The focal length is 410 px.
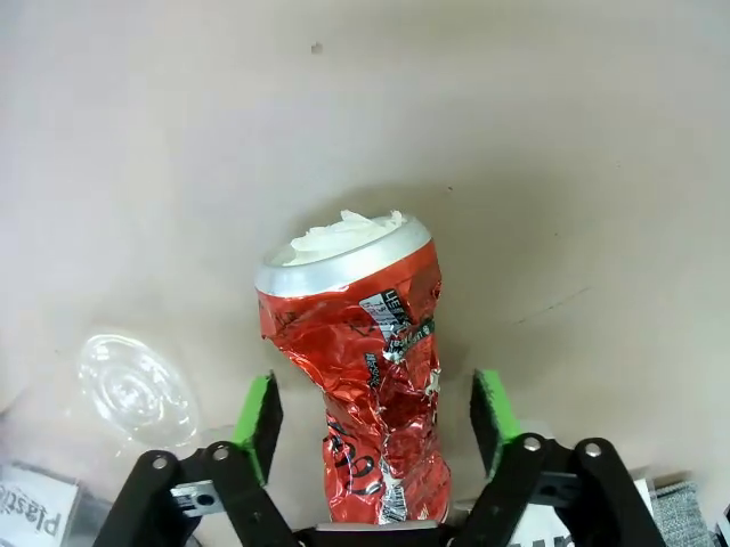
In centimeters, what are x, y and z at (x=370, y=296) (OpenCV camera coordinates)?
(0.1, 0.4, 10.1)

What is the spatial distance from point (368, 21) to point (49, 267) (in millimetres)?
178

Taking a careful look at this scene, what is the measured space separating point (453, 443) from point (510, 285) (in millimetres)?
84

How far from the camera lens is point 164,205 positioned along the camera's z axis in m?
0.143

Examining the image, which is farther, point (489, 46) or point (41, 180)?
point (41, 180)

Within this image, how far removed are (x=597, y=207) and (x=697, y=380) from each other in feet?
0.393

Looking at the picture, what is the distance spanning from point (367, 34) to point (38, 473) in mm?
385

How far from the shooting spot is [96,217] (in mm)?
147

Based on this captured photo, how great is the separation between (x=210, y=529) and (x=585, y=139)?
312 millimetres

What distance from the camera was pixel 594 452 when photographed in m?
0.087

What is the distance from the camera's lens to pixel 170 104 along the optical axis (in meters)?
0.127

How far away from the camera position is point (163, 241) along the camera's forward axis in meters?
0.149

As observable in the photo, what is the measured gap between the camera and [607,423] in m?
0.172

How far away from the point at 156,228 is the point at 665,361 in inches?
9.06

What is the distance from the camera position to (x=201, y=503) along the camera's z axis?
0.090m

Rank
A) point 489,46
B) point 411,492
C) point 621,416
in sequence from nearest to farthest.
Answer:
point 489,46, point 411,492, point 621,416

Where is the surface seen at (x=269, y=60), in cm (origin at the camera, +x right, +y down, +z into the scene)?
(-3.1, -7.2, 11.9)

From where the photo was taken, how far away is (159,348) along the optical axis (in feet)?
0.564

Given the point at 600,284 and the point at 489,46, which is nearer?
the point at 489,46

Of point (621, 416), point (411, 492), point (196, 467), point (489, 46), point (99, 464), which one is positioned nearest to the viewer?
point (196, 467)

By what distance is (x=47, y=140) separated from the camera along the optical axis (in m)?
0.133

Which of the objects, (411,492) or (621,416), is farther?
(621,416)

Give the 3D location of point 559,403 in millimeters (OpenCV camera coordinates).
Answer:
(88, 56, 168)
